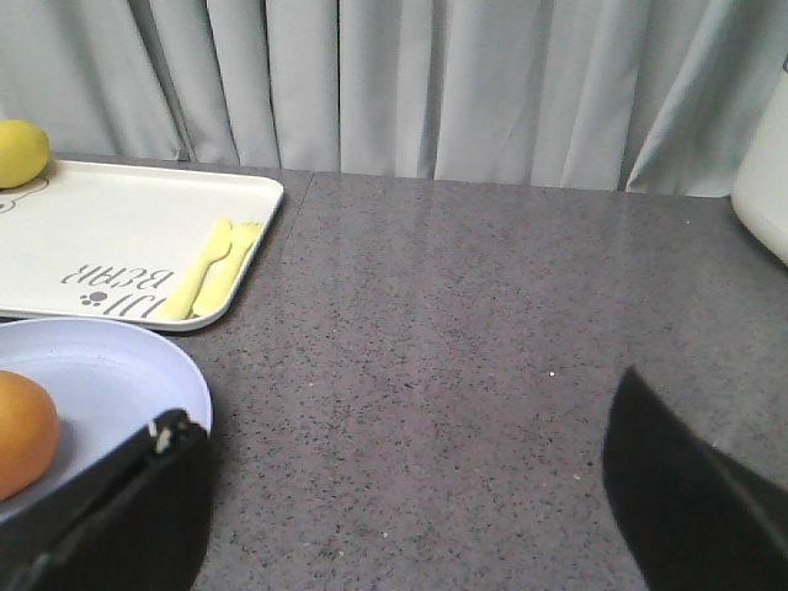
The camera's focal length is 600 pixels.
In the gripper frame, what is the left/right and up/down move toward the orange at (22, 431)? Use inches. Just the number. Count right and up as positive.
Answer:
(-7.6, -4.4)
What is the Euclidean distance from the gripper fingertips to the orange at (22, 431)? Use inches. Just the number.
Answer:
11.1
